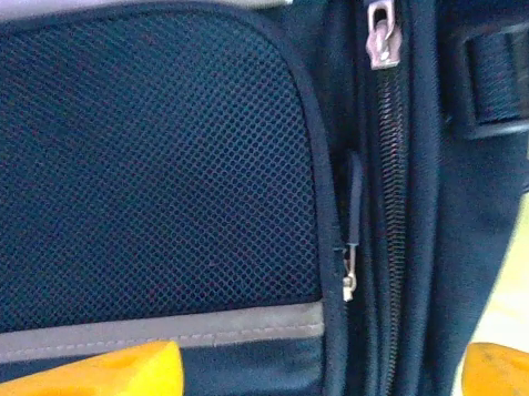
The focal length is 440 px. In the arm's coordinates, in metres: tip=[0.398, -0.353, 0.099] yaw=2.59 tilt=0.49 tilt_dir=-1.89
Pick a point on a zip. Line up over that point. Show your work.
Zip: at (388, 189)
Where the gripper would land: (333, 302)
Offset right in the image ≈ 0.015 m
Offset up in the image ≈ 0.031 m
Image right, in the arm's axes = (cos(yaw), sin(yaw)) = (cos(2.59), sin(2.59)) = (-0.852, 0.524)
Image up, in the arm's axes = (-sin(yaw), cos(yaw)) = (-0.524, -0.852)
Move = offset right × image right + offset up × image up = 0.015 × (-0.852, 0.524) + 0.031 × (-0.524, -0.852) = (-0.029, -0.019) m
New position = tip + move = (0.398, -0.353) + (-0.029, -0.019) = (0.369, -0.372) m
Length of the move = √((-0.029)² + (-0.019)²) = 0.035 m
Lined up to begin with (within 0.02 m)? 0.035 ≥ 0.02, so no
